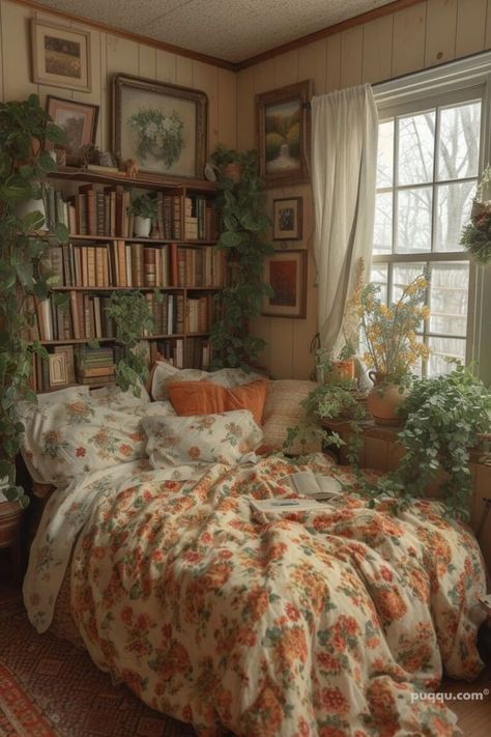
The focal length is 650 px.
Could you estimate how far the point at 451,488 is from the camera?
8.82ft

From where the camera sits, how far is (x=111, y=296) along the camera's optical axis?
11.5 feet

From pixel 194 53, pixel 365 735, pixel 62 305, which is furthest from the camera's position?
pixel 194 53

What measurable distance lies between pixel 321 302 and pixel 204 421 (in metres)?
0.95

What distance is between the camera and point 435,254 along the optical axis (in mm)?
3197

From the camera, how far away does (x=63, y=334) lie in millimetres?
3398

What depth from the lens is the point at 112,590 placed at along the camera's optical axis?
2.35 metres

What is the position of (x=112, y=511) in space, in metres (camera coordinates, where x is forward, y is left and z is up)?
(2.59, 0.53, -0.57)

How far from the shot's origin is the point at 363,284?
3.32 meters

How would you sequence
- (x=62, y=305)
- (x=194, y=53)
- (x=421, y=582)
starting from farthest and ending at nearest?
(x=194, y=53), (x=62, y=305), (x=421, y=582)

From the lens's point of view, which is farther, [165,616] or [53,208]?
[53,208]

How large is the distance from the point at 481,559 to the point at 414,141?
2.02 meters

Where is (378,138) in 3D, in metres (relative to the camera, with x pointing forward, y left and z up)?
(3.33, -0.69, 1.19)

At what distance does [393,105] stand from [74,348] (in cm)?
209

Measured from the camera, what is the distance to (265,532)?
2.35 m

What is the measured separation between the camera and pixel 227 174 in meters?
3.86

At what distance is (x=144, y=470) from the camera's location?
3.05 metres

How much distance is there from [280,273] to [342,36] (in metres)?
1.32

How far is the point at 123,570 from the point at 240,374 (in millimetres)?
1711

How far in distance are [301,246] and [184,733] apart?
8.52 ft

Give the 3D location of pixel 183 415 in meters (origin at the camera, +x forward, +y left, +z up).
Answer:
(3.33, 0.32, -0.24)

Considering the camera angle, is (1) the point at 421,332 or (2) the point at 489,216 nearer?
(2) the point at 489,216

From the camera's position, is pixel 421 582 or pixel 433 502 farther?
pixel 433 502
